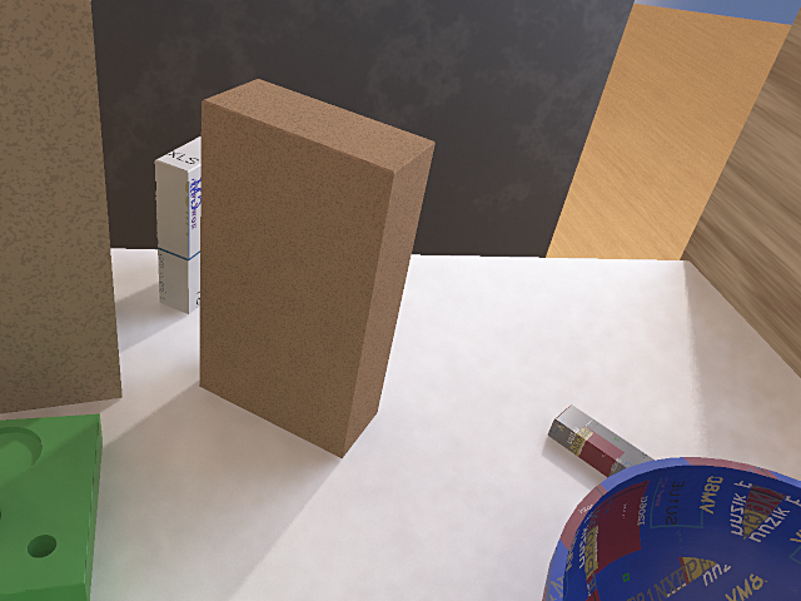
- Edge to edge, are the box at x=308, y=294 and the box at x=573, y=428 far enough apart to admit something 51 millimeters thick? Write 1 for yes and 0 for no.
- 1
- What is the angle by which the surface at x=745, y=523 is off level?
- About 67°.
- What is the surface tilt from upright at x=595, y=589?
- About 40°.
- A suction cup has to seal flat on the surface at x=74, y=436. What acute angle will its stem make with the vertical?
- About 0°.
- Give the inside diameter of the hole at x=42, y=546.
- About 11 millimeters.
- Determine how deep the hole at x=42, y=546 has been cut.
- About 12 millimeters.
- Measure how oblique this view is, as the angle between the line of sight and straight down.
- About 55°.
